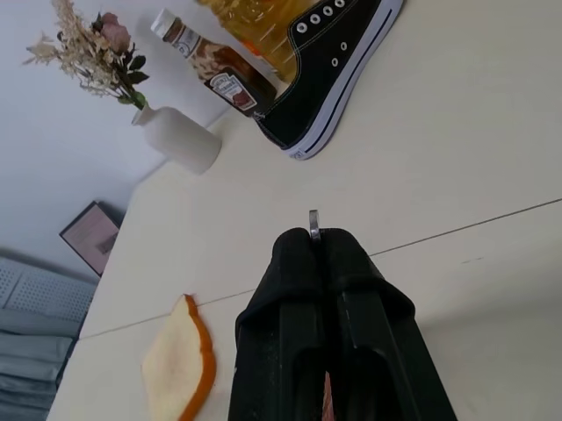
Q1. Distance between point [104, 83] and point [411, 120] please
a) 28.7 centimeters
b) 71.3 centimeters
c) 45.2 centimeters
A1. c

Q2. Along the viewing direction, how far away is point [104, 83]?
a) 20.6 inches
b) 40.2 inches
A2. a

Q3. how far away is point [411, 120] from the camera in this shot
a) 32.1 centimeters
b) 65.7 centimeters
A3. a

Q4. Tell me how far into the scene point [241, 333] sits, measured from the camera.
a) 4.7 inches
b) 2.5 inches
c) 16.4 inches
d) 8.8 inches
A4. b

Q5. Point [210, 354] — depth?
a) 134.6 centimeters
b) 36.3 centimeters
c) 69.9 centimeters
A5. b

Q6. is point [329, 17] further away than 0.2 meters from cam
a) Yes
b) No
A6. a

